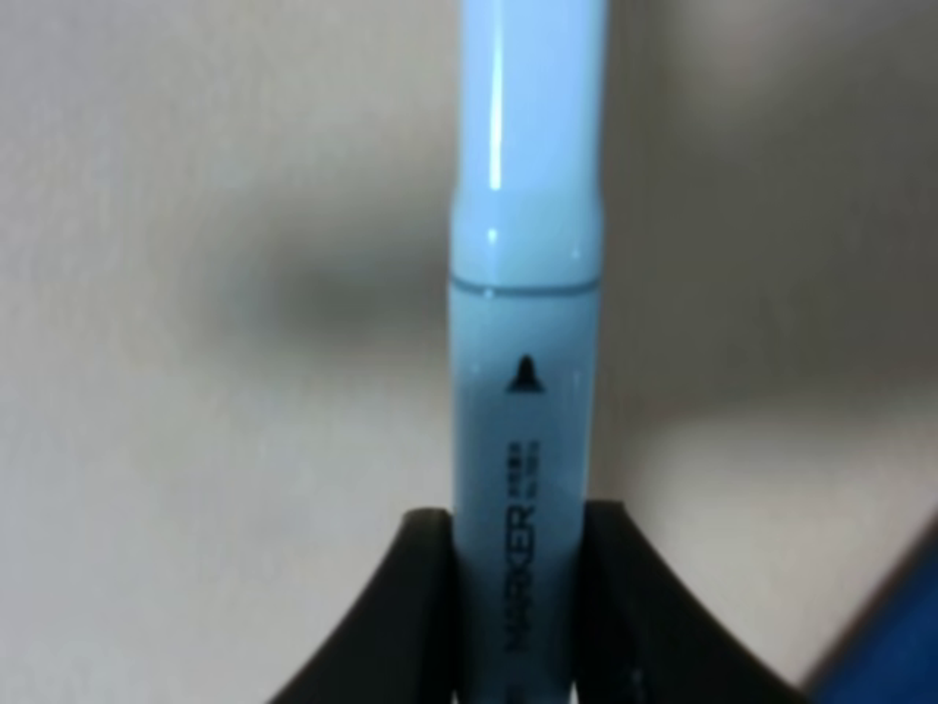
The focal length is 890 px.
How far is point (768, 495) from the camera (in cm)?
14.7
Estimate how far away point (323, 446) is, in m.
0.14
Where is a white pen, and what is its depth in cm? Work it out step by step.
Pixel: (525, 264)
Endpoints: (452, 350), (595, 353)
Size in the image = √((595 − 452)² + (353 − 350)²) = 143 px
Actual size ≈ 1.5 cm
Depth = focal length × actual size ÷ size in the image = 890 × 1.5 ÷ 143 = 9.3 cm
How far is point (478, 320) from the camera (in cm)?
8.9
